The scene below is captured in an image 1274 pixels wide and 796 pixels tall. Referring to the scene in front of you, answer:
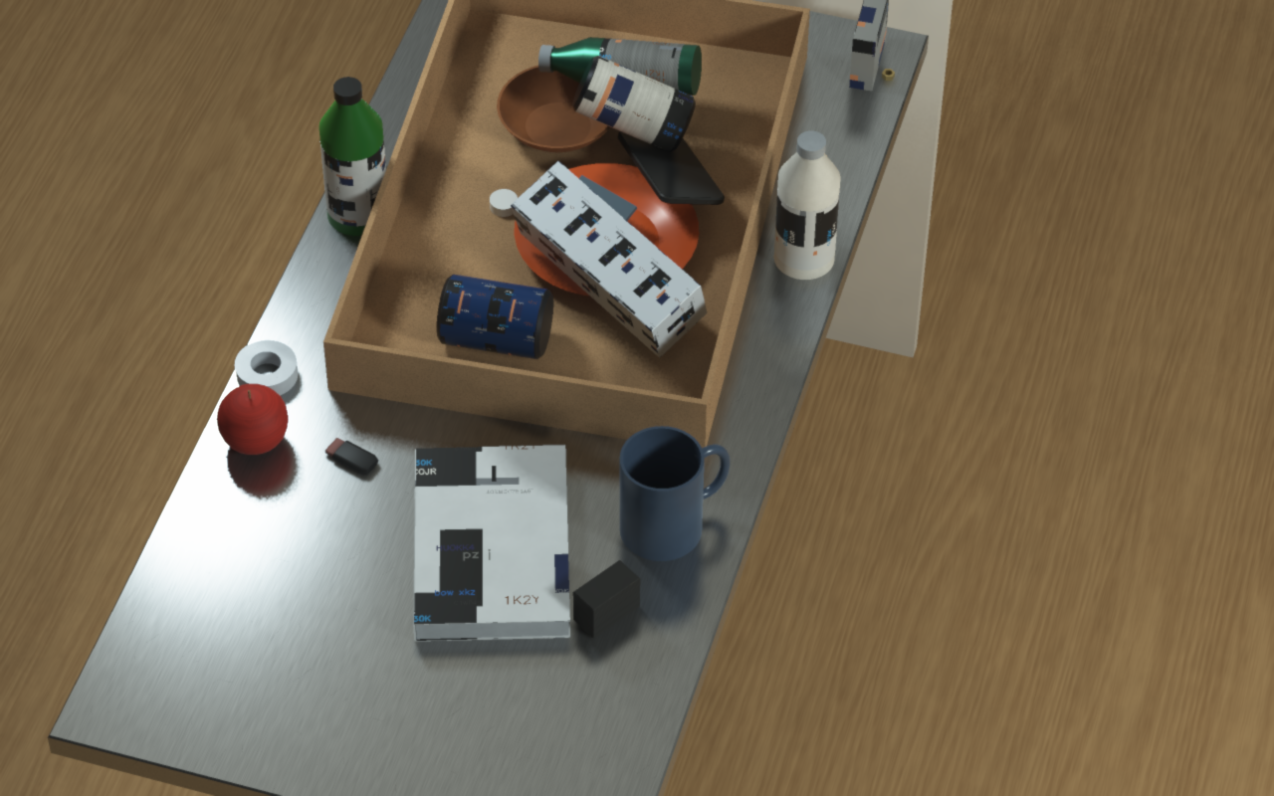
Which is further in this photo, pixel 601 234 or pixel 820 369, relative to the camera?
pixel 820 369

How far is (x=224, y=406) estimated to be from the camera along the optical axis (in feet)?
11.032

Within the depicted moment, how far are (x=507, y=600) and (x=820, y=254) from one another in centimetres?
56.0

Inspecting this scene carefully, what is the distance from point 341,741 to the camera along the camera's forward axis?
3165mm

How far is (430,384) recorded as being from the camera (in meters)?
3.413

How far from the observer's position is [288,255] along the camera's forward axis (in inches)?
174.69

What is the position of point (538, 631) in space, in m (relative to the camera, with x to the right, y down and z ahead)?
(-0.096, 0.228, 3.241)

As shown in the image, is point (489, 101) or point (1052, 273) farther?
point (1052, 273)

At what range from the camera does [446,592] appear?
324.8 cm

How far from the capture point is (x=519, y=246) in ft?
11.667

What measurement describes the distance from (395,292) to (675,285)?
318 mm

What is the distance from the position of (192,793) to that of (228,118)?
1.122 m

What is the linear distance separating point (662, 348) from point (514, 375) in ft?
0.578

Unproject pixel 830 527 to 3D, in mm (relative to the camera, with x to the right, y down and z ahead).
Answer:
(241, 162, 4138)

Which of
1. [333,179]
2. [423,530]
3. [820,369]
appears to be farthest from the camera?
[820,369]

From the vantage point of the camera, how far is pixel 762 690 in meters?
3.976

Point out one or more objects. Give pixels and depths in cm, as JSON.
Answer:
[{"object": "mug", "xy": [665, 492], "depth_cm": 322.7}, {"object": "cap", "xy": [502, 202], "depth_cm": 361.2}]

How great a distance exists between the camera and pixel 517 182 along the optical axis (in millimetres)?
3649
